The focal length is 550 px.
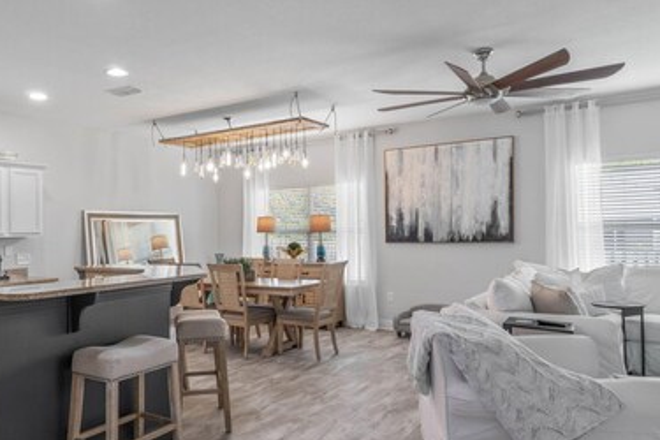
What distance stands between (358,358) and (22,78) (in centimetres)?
408

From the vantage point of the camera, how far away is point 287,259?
284 inches

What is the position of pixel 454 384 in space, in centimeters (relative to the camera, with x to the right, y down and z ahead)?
(57, 78, 271)

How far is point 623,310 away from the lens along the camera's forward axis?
15.9 ft

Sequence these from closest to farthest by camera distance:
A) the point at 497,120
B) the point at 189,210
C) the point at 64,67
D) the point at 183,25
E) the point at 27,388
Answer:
1. the point at 27,388
2. the point at 183,25
3. the point at 64,67
4. the point at 497,120
5. the point at 189,210

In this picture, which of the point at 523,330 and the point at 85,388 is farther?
the point at 523,330

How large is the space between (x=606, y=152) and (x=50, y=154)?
236 inches

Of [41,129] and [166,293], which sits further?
[41,129]

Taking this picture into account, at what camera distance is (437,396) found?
9.62ft

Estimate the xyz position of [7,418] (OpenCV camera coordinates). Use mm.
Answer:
(-1523, 941, 2378)

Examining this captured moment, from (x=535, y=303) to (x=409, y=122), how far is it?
306 centimetres

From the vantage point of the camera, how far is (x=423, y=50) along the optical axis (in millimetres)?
4203

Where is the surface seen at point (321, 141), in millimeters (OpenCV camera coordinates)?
(-162, -1094, 7816)

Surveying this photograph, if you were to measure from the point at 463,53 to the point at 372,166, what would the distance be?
314 centimetres

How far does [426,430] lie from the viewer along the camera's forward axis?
10.8 ft

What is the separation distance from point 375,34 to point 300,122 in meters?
1.74

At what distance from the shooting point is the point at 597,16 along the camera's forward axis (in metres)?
3.80

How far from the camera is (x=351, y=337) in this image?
6.75m

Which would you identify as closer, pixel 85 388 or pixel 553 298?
pixel 85 388

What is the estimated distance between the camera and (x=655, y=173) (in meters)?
6.10

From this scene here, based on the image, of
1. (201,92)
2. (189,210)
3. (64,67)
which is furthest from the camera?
(189,210)

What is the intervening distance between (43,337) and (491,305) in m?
3.40

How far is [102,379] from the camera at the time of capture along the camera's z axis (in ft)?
8.24
